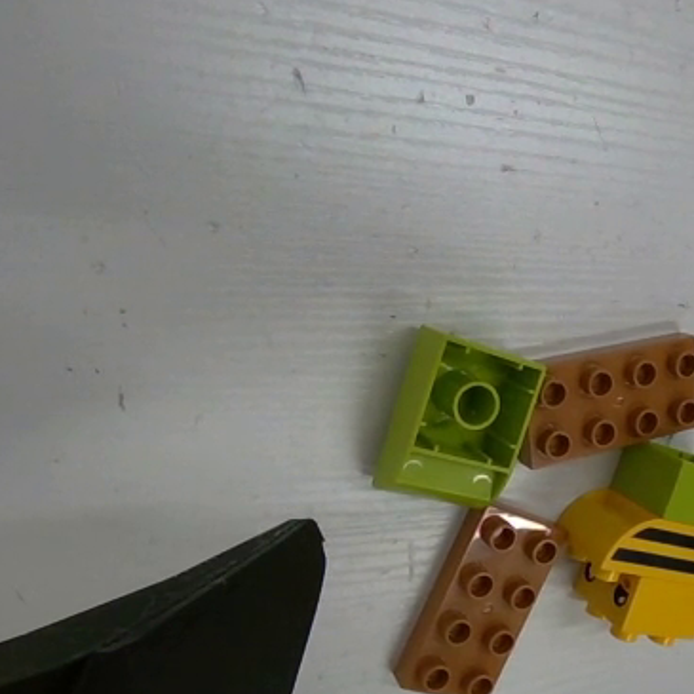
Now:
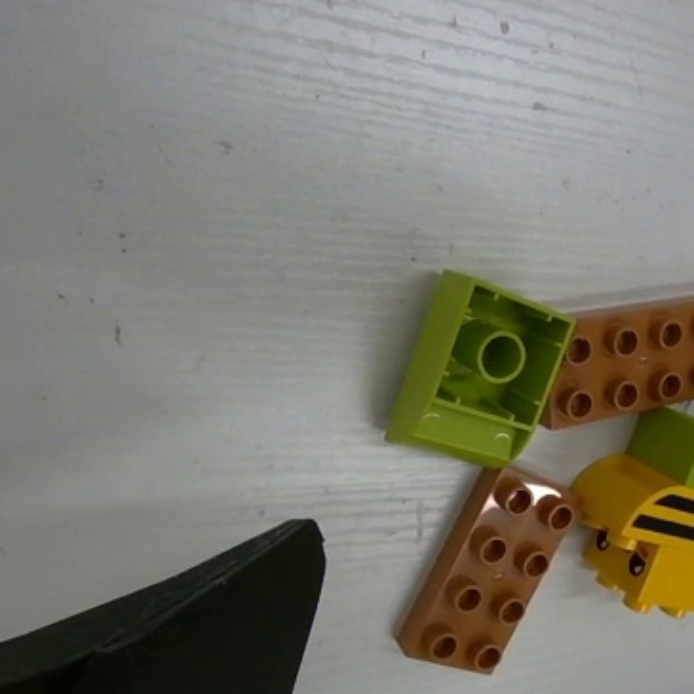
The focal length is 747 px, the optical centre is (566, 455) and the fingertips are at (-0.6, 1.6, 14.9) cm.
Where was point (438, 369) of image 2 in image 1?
[415, 420]
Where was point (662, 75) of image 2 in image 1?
[626, 130]
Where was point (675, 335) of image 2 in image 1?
[650, 374]
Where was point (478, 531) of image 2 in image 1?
[465, 568]
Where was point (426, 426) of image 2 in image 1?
[408, 473]
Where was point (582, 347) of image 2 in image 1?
[558, 390]
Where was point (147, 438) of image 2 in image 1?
[151, 492]
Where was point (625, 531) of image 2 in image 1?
[605, 565]
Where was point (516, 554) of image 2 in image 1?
[503, 588]
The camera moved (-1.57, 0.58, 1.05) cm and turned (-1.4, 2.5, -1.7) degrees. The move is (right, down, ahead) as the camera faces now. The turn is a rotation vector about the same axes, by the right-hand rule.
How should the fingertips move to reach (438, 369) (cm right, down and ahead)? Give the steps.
Match in image 1: (415, 420)
Lens distortion: small
With the camera's turn undone = (415, 420) rotated by (1.4, -2.5, 1.7) degrees = (382, 396)
Parallax in x = 382 - 438 = -56 px
Pixels from centre = 382 - 566 = -184 px
Depth = (focal length * move right - pixels from centre * move ahead) / parallax = (747 * (-1.57) - (-184) * 1.05) / (-56) = (-1172.79 - (-193.2)) / (-56) = -979.59 / (-56) = 17.5 cm
Right of the camera = (x - centre x) * depth / focal length = (438 - 566) * 17.5 / 747 = -3.0 cm
Down from the camera = (y - centre y) * depth / focal length = (369 - 455) * 17.5 / 747 = -2.0 cm
Offset = (right, down, depth) - fingertips = (-3.0, -2.0, 17.5) - (-0.6, 1.6, 14.9) = (-2.4, -3.6, 2.6) cm
Is that point where the fingertips would close? no
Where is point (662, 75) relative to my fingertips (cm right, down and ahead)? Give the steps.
Match in image 1: (626, 130)
Lens distortion: small
With the camera's turn undone = (626, 130) rotated by (1.4, -2.5, 1.7) degrees = (604, 110)
Parallax in x = 604 - 662 = -58 px
Pixels from centre = 604 - 566 = 38 px
Depth = (focal length * move right - pixels from centre * move ahead) / parallax = (747 * (-1.57) - 38 * 1.05) / (-58) = (-1172.79 - 39.9) / (-58) = -1212.69 / (-58) = 20.9 cm
Right of the camera ≈ 2.7 cm
Down from the camera ≈ -10.8 cm
Offset = (right, down, depth) - fingertips = (2.7, -10.8, 20.9) - (-0.6, 1.6, 14.9) = (3.3, -12.4, 6.0) cm
Is that point where the fingertips would close? no
